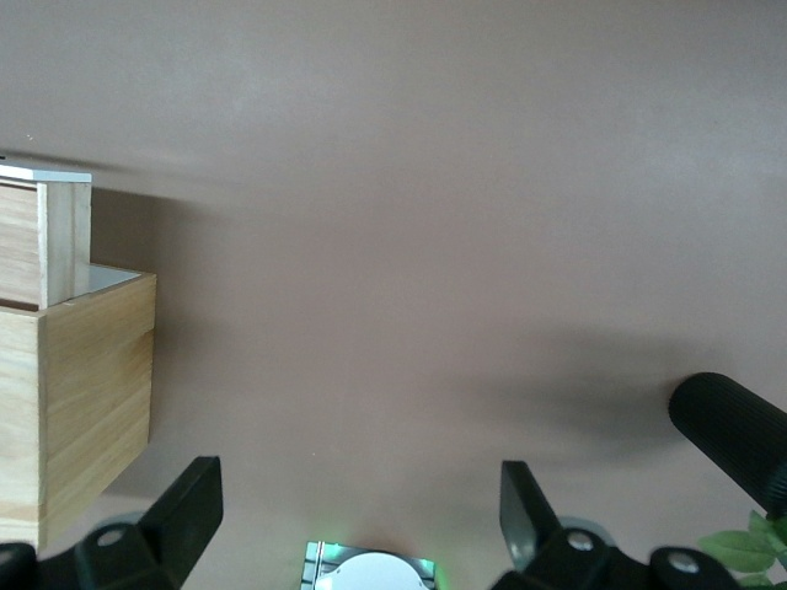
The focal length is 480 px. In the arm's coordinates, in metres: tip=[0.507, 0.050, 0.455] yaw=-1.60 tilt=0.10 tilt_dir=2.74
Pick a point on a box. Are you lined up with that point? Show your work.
Box: pixel (44, 203)
Spot straight below the gripper: (398, 268)
Offset right in the image ≈ -0.310 m
Offset up in the image ≈ 0.088 m
Image right, in the arm's axes = (cos(yaw), sin(yaw)) = (cos(-1.60), sin(-1.60)) = (-0.029, -1.000)
Image up, in the arm's axes = (-sin(yaw), cos(yaw)) = (1.000, -0.029)
Move = offset right × image right + offset up × image up = -0.310 × (-0.029, -1.000) + 0.088 × (1.000, -0.029) = (0.097, 0.307) m
New position = tip + move = (0.507, 0.050) + (0.097, 0.307) = (0.604, 0.357) m
Distance to move = √(0.097² + 0.307²) = 0.322 m
Lined up (within 0.02 m)? 0.322 ≥ 0.02, so no
